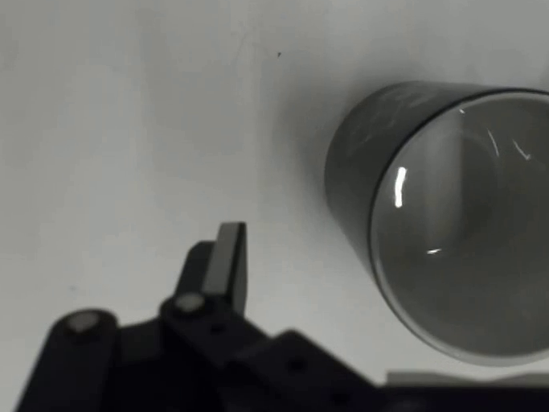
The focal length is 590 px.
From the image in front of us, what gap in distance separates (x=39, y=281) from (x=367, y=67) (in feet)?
0.56

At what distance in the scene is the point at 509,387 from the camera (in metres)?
0.10

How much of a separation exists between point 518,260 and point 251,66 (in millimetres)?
132

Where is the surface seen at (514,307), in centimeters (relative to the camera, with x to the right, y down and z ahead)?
(8.2, 3.5, 20.0)

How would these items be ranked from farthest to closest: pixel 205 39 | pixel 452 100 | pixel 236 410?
pixel 205 39, pixel 452 100, pixel 236 410

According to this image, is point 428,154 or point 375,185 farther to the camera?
point 428,154

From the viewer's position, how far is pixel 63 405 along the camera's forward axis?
0.09 meters

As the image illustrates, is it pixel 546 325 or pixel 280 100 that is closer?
pixel 546 325

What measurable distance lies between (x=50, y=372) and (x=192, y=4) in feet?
0.59

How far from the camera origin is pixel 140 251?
0.26 metres

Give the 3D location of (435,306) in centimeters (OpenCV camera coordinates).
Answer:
(5.7, 3.6, 20.9)

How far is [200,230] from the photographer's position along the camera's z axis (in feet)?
0.86

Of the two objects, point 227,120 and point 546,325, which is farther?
point 227,120

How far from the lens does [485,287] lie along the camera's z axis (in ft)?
0.72

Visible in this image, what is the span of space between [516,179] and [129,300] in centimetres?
17.6

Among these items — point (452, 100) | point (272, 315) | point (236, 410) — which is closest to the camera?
point (236, 410)

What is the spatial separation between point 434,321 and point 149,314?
13.4 centimetres

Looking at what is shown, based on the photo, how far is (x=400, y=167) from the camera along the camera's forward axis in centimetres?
25.6

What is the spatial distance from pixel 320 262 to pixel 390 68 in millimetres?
91

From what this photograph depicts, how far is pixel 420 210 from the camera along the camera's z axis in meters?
0.26

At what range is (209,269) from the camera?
13.3cm

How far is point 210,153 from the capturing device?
0.25 meters

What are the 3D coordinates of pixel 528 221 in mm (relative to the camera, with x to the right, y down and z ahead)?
(100, 6, 228)
